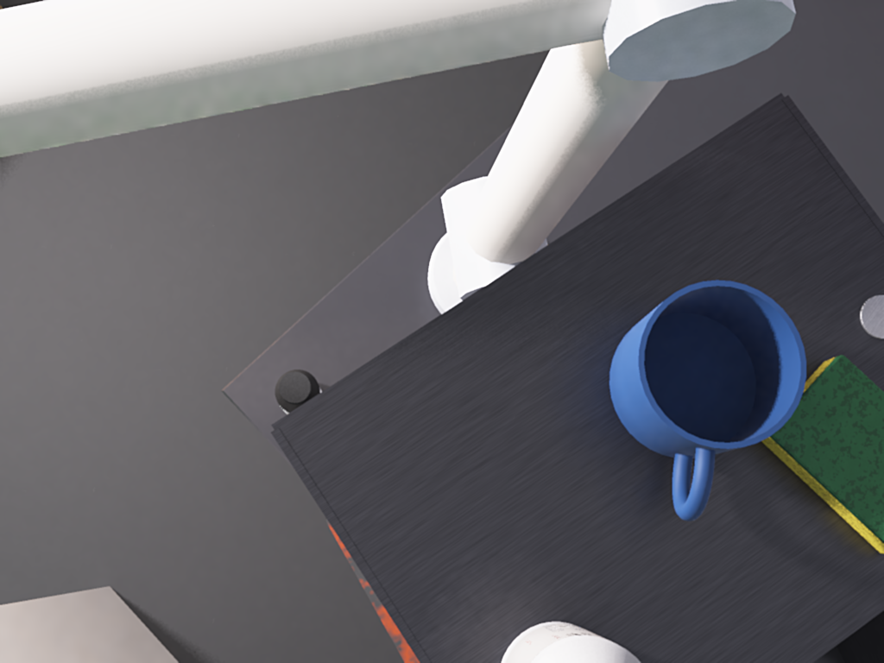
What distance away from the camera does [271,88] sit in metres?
0.56

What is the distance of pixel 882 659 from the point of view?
1084 millimetres

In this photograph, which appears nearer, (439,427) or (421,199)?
(439,427)

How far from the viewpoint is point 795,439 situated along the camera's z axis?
25.49 inches

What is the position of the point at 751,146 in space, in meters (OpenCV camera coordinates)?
(0.187, -0.112, 0.702)

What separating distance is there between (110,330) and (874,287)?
1393 millimetres

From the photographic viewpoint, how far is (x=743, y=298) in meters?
0.62

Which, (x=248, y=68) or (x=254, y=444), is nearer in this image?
(x=248, y=68)

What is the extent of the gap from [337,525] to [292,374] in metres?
0.48

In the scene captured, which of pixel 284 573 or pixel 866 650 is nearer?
pixel 866 650

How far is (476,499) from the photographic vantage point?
658 millimetres

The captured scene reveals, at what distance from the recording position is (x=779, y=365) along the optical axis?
0.63 m

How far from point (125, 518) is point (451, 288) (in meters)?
0.84

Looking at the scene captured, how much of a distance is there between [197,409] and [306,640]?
15.56 inches

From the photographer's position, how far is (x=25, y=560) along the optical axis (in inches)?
69.93

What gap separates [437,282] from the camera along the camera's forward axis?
1206 mm

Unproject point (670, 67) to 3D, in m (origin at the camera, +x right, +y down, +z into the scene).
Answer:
(0.113, -0.131, 0.577)
